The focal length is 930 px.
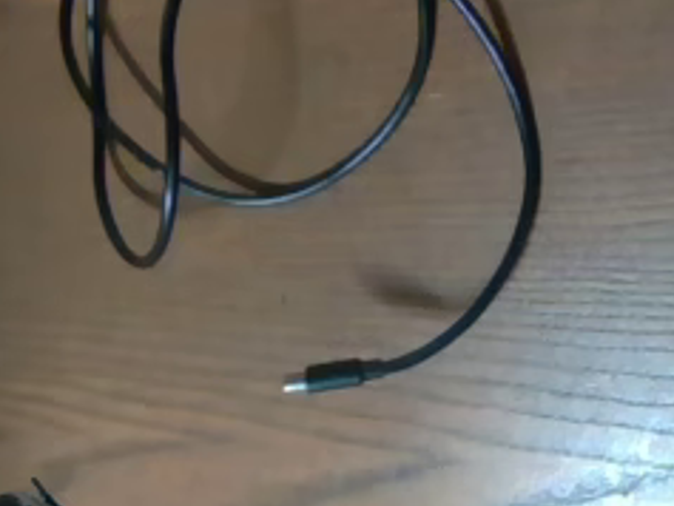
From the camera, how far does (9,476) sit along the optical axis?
449 mm

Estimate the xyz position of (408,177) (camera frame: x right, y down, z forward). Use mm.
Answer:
(26, -26, 321)

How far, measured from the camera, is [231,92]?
35.6 cm

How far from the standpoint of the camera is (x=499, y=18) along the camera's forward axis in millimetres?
296

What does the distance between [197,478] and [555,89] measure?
21.6 cm

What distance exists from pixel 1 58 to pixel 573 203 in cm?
25.6

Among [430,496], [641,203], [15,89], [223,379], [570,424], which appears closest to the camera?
[641,203]

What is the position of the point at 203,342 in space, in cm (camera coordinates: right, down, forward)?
(-5.0, 3.5, 37.9)

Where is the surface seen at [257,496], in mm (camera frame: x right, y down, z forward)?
(-29, 96, 376)

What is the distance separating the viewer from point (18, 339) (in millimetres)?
434

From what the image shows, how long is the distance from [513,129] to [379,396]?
11.0 centimetres

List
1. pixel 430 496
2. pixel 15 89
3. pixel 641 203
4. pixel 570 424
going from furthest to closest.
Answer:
pixel 15 89
pixel 430 496
pixel 570 424
pixel 641 203

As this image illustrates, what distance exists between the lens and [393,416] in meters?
0.337

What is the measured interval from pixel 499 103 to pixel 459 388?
99mm

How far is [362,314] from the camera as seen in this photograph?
0.338 metres

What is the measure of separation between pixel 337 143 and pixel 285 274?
5.4 cm

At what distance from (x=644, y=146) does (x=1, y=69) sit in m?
0.276

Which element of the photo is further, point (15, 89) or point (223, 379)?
point (15, 89)

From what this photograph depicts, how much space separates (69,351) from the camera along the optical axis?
41.8 cm

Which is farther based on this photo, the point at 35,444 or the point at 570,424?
the point at 35,444

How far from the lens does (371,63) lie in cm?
32.3

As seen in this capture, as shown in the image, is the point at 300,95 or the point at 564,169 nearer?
the point at 564,169

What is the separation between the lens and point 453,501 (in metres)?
0.329
